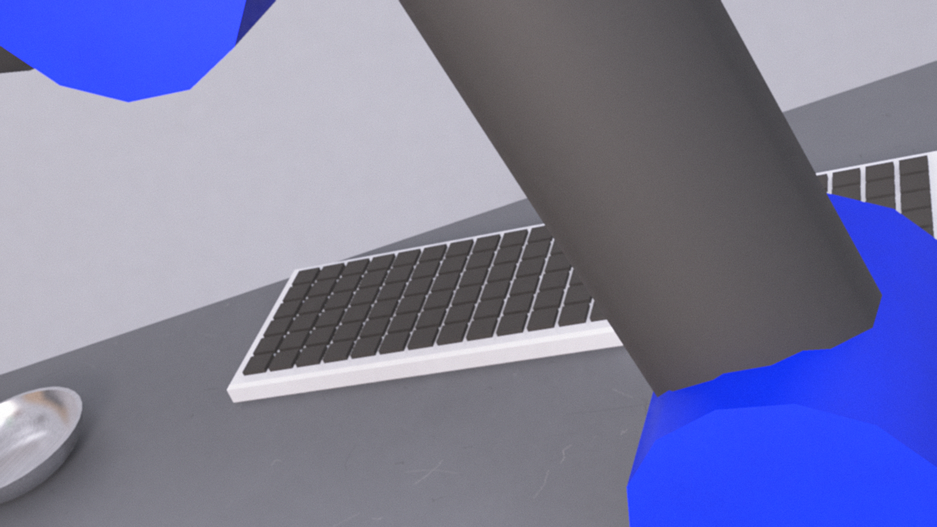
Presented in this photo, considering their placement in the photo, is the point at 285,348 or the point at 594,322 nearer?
the point at 594,322

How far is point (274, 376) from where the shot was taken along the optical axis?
2.809ft

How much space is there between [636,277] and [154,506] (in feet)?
1.774

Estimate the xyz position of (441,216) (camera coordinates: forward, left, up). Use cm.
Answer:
(269.7, 5.3, 9.1)

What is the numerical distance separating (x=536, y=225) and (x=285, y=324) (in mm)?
174

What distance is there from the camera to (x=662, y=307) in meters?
0.339

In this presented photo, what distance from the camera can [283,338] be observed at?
2.921 ft

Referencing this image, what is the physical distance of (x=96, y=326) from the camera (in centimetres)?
282.2

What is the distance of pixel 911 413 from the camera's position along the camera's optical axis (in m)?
0.335

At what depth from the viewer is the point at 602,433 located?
722 millimetres

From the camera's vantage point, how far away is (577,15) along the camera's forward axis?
11.96 inches

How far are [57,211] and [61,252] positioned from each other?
254 mm

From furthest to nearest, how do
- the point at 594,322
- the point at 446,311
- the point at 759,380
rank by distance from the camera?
1. the point at 446,311
2. the point at 594,322
3. the point at 759,380

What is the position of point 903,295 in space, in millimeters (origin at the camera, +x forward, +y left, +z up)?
(368, -114, -8)

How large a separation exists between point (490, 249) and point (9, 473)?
0.338m

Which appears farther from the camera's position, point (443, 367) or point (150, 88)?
point (443, 367)

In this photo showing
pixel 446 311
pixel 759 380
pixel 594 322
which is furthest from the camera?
pixel 446 311

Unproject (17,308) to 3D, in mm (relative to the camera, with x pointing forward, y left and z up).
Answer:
(3029, 976, -98)

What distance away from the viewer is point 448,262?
893 mm

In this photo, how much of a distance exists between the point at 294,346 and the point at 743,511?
0.550m

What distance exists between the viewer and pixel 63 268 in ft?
10.247

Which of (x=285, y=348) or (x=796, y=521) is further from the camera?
(x=285, y=348)

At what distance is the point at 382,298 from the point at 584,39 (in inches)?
23.15
